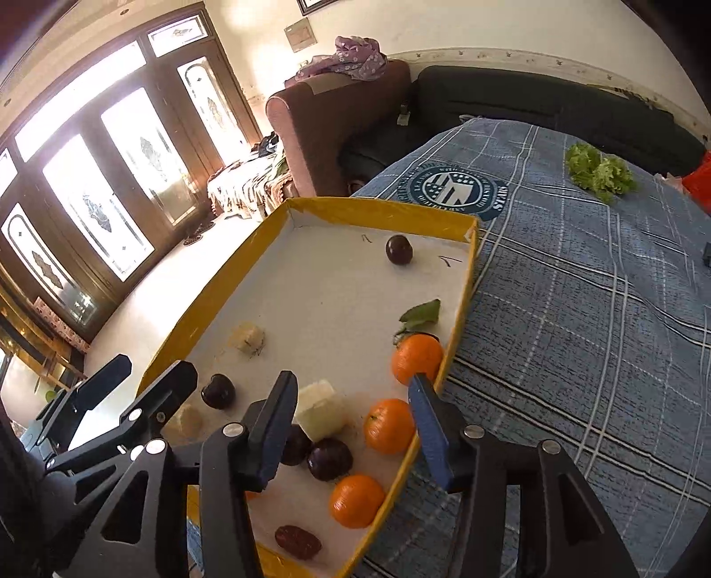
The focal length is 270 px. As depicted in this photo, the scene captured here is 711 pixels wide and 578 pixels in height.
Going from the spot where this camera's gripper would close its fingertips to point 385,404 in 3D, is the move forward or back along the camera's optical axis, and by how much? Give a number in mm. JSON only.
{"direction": "forward", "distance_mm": 25}

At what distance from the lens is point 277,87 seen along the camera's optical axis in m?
1.99

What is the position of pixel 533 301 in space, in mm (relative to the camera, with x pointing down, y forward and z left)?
(-4, 199, -158)

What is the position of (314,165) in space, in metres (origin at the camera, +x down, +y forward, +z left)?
(-0.685, 1.187, 0.179)

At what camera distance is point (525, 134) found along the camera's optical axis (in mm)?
386

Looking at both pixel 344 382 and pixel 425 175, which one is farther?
pixel 425 175

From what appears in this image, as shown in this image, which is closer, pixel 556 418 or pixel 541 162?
pixel 556 418

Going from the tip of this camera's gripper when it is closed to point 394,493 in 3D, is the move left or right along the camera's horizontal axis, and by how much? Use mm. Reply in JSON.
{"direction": "right", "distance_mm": 21}

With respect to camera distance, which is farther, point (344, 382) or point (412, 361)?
point (344, 382)

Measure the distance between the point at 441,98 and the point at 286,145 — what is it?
0.87m

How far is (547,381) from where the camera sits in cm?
15.6

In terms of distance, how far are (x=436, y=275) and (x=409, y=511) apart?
0.639 feet

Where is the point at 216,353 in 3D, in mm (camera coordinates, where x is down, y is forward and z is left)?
(45, 238, 130)

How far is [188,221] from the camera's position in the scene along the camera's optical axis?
97.41 inches

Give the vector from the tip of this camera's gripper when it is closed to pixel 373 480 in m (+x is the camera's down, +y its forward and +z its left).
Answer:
(0.062, 0.002, -0.011)

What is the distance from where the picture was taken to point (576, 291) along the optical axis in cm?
18.9

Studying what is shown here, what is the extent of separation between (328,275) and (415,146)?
4.204 ft

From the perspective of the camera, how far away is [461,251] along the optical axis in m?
0.25

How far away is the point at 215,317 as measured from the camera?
0.852ft

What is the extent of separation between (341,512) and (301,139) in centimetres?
130.3

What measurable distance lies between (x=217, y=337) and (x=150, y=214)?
2.86 m

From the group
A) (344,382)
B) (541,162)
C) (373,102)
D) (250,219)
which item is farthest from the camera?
(250,219)

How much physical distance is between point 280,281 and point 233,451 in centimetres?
22.6

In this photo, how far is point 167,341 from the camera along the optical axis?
0.21 metres

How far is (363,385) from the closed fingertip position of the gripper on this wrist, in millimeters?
68

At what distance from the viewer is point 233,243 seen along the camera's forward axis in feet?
6.40

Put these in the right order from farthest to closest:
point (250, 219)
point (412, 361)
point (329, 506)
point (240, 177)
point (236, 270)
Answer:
1. point (250, 219)
2. point (240, 177)
3. point (236, 270)
4. point (412, 361)
5. point (329, 506)
